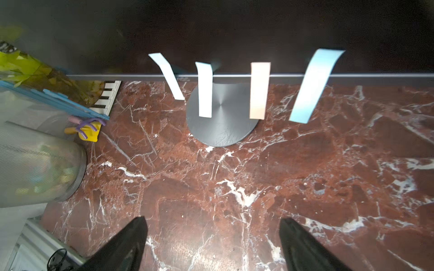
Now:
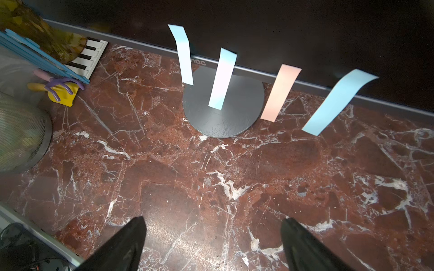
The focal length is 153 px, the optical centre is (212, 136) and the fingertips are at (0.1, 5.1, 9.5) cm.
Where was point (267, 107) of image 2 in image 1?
[252, 106]
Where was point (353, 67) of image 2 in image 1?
[317, 48]
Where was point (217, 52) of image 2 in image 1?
[195, 67]
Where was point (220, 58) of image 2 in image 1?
[198, 71]
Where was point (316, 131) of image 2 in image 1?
[304, 119]
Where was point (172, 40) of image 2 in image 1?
[157, 66]
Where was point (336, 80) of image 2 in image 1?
[307, 65]
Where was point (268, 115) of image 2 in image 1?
[256, 113]
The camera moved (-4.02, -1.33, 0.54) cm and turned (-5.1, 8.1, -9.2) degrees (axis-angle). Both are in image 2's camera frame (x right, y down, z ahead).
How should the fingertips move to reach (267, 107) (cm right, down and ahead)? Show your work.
Same point in image 1: (252, 106)
Lens distortion: small
Corrected for the turn = (252, 106) rotated by (5.1, -8.1, 9.2) degrees = (235, 98)
Shift in x = 235 − 267 = -32 px
Pixels from centre = 235 − 212 = 23 px
Depth = (focal length × move right − pixels from centre × move ahead) ÷ shift = (153 × (-4.02) − 23 × 0.54) ÷ (-32) = (-615.06 − 12.42) ÷ (-32) = -627.48 ÷ (-32) = 19.6 cm
Right of the camera ≈ 7.2 cm
Down from the camera ≈ -3.5 cm
Offset = (right, down, depth) − fingertips = (7.2, -3.5, 19.6) − (0.1, 5.1, 9.5) = (7.1, -8.6, 10.1) cm
Between the fingers? no
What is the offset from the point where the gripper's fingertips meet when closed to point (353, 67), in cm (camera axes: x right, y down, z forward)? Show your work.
Same point in image 1: (317, 48)
Lens distortion: small
Corrected for the turn = (317, 48) rotated by (5.1, -8.1, 9.2) degrees = (305, 54)
Shift in x = 305 − 353 = -48 px
Pixels from centre = 305 − 212 = 93 px
Depth = (focal length × move right − pixels from centre × move ahead) ÷ shift = (153 × (-4.02) − 93 × 0.54) ÷ (-48) = (-615.06 − 50.22) ÷ (-48) = -665.28 ÷ (-48) = 13.9 cm
Right of the camera ≈ 12.9 cm
Down from the camera ≈ -5.8 cm
Offset = (right, down, depth) − fingertips = (12.9, -5.8, 13.9) − (0.1, 5.1, 9.5) = (12.8, -10.9, 4.4) cm
Between the fingers? no
